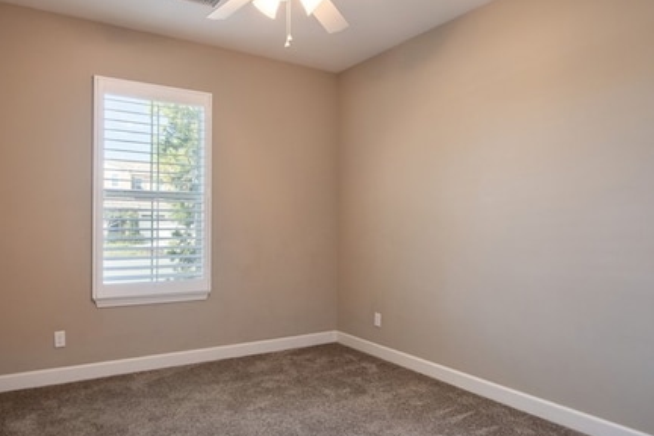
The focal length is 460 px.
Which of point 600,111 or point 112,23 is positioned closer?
point 600,111

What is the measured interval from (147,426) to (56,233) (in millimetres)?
1591

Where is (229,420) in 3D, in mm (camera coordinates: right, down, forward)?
(-605, 1241, 2763)

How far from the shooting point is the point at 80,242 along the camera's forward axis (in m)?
3.33

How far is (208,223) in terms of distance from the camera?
391 cm

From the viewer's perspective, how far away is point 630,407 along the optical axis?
8.62ft

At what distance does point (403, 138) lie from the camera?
4.01 m

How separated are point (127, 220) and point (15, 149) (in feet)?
3.02

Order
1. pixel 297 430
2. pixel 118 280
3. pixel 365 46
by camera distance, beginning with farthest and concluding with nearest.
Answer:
pixel 365 46 → pixel 118 280 → pixel 297 430

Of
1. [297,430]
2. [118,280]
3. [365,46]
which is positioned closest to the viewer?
[297,430]

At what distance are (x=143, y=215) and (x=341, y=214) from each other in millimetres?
1969

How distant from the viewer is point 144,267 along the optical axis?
11.7 ft

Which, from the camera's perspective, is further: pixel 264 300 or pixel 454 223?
pixel 264 300

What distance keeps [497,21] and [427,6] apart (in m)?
0.48

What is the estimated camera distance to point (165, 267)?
3.67 meters

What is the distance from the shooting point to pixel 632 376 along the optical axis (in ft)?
8.63

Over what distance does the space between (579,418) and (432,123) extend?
7.31ft

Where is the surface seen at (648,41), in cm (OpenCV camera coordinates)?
(167, -92, 259)

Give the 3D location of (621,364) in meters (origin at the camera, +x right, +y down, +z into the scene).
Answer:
(1.60, 0.80, 2.67)

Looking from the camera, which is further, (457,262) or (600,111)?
(457,262)

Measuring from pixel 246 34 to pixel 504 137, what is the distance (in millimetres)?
2151

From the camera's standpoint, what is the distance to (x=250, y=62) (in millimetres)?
4199

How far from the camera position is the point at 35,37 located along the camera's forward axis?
3.18m
